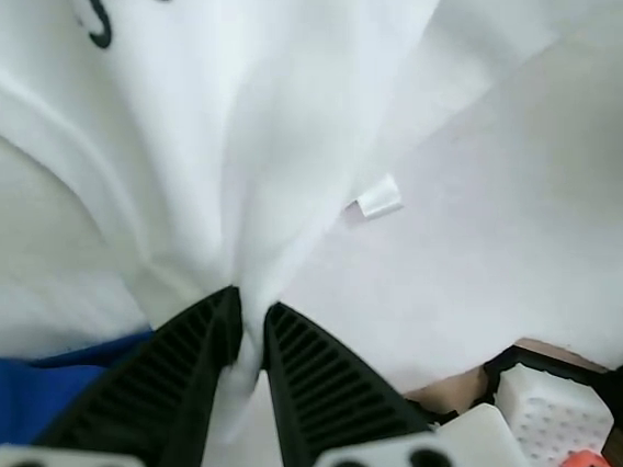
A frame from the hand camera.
breadth of the small white tag: 14 mm
the small white tag camera distance: 166 mm
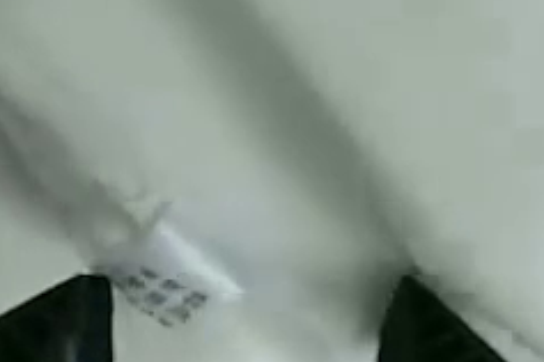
breadth of the small tag: 13 mm
the small tag camera distance: 136 mm
